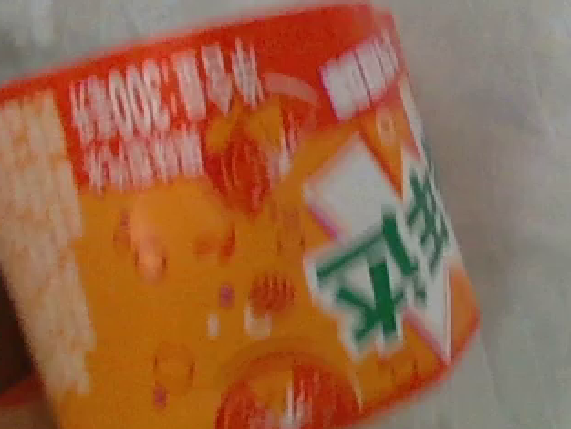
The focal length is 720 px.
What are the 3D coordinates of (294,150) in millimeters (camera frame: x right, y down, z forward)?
(1, -6, 66)

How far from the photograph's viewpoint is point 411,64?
0.118m

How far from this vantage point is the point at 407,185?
0.074m

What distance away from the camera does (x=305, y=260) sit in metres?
0.067

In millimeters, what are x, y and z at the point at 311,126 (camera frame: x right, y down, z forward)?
(2, -8, 67)

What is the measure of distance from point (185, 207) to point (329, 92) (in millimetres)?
17

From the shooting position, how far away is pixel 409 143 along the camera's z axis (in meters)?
0.076

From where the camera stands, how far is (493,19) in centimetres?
11.5

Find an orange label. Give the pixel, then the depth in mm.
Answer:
[225,296], 67 mm

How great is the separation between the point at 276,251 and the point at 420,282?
0.017m

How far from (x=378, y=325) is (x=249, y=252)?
1.6 centimetres

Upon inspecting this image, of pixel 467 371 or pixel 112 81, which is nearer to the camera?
pixel 112 81

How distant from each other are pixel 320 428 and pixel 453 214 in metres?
0.058

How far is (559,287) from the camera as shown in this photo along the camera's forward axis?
11.5 cm

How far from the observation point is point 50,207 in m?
0.070

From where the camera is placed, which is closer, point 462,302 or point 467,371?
point 462,302

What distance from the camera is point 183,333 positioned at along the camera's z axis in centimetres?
6.8
